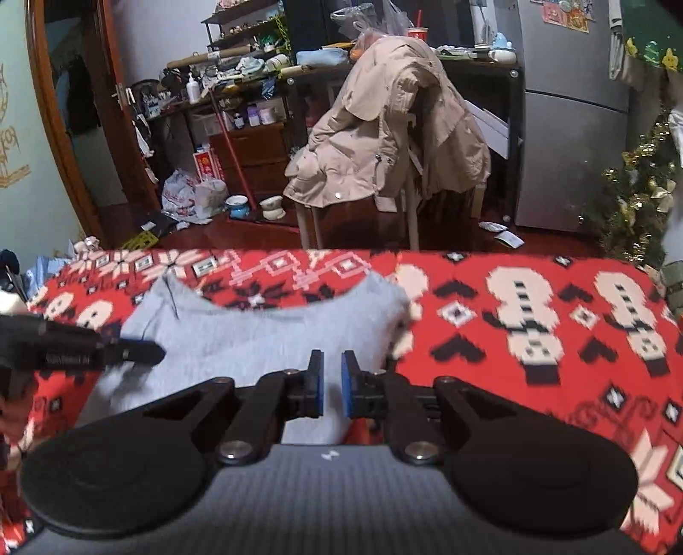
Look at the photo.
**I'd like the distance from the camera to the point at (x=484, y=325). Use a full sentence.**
From where the picture was taken, the point at (x=484, y=325) is about 24.1cm away.

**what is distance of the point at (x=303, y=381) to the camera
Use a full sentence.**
The point at (x=303, y=381) is at a depth of 9.9cm.

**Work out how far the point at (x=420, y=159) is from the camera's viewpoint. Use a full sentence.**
The distance from the camera to the point at (x=420, y=159) comes out to 79.8cm.

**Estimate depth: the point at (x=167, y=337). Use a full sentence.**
The estimated depth of the point at (x=167, y=337) from the camera is 27.3cm.

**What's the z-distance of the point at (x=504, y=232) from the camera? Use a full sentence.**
The point at (x=504, y=232) sits 121.9cm from the camera.

